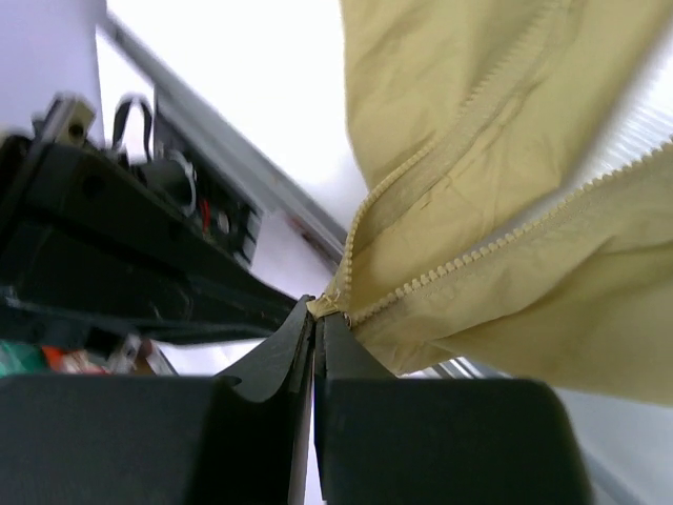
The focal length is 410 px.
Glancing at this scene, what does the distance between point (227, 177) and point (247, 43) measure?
12.8cm

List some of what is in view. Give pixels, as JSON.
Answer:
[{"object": "zipper", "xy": [421, 278]}]

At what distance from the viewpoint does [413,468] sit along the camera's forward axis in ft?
0.097

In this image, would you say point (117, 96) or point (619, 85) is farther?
point (117, 96)

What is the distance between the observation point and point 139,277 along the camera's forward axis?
14.0cm

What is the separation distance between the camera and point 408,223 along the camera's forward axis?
215mm

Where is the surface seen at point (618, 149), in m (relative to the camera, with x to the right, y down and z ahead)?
(0.117, -0.045, 0.169)

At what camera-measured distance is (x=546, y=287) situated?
0.574ft

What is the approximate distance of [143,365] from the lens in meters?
0.878

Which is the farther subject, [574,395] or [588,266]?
[574,395]

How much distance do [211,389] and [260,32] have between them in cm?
34.2

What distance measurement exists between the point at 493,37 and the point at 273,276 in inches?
11.01

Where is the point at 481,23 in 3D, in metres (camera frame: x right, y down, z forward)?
(0.064, -0.104, 0.180)

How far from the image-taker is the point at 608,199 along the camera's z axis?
0.558 ft

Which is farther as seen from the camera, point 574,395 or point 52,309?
point 574,395

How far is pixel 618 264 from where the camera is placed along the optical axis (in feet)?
0.553

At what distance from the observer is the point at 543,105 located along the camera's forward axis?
0.176m

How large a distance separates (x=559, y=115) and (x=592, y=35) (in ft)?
0.100
